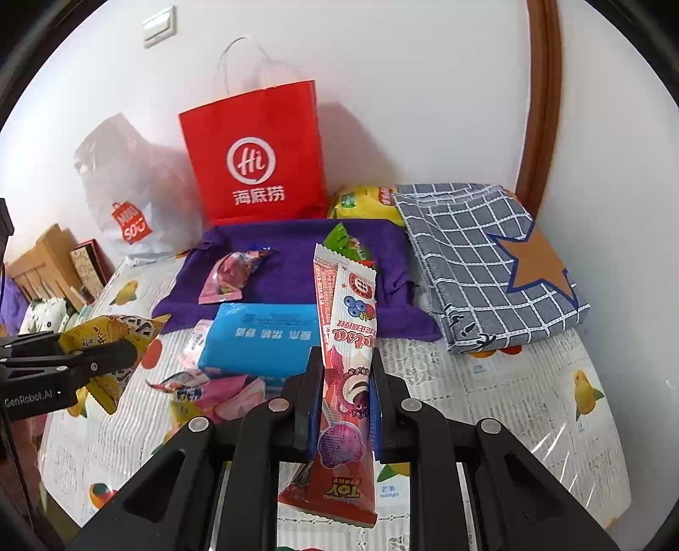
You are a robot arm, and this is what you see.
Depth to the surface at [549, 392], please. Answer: Around 8.9 inches
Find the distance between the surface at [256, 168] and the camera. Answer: Around 14.9 inches
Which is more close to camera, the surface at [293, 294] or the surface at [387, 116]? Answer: The surface at [293, 294]
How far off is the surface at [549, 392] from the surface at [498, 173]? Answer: Around 19.3 inches
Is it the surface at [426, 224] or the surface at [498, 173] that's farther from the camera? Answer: The surface at [498, 173]
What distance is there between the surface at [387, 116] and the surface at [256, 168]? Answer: Around 10.6 inches
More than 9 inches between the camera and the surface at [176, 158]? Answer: Yes
